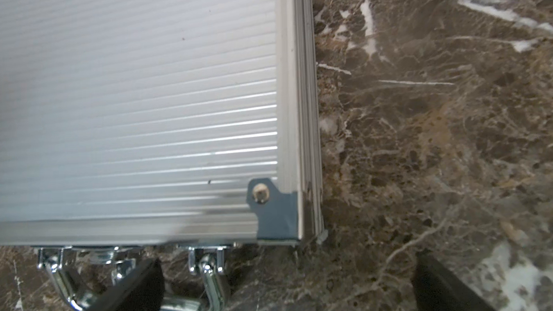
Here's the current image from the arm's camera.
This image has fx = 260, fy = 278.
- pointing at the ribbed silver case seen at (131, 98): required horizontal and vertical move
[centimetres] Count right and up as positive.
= -7.0, +4.4
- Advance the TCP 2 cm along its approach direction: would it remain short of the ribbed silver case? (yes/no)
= yes
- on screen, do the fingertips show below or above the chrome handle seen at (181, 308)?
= above
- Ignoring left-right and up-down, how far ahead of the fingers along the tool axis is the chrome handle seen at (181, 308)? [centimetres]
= 2.5
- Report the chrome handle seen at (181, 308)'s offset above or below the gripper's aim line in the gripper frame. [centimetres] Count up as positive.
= -6.4
